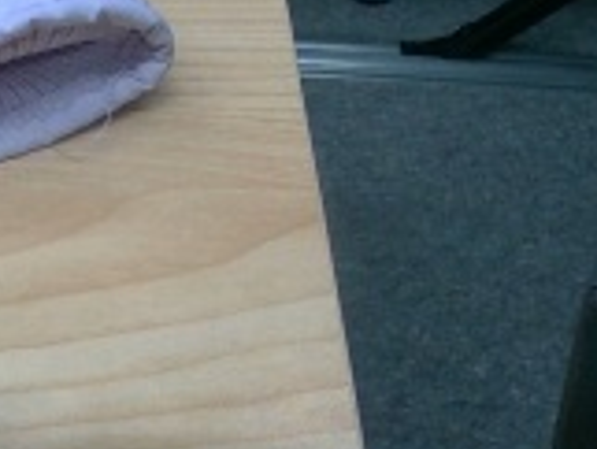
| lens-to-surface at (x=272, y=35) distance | 0.220 m |
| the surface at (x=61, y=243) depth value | 0.156 m |
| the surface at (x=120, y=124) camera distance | 0.184 m |
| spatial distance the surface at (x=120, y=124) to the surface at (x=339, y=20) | 1.298 m |
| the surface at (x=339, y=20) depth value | 1.437 m |
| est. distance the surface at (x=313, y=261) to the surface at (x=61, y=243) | 0.050 m |
